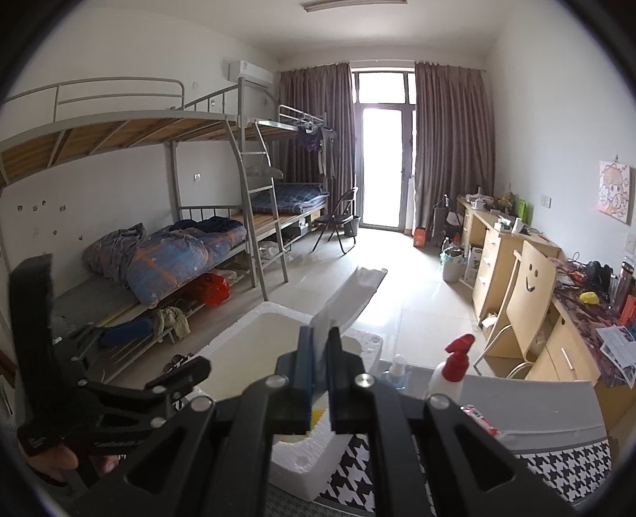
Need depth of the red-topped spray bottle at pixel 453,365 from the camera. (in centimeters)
Close to 21.0 cm.

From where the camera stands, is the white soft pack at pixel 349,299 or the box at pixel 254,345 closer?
It looks like the white soft pack is nearer.

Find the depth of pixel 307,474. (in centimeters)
Roughly 13.0 cm.

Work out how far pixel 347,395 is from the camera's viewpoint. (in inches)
Approximately 2.9 in.

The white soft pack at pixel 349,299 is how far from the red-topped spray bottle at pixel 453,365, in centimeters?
Just about 16.1 cm.

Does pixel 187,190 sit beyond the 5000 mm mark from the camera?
No

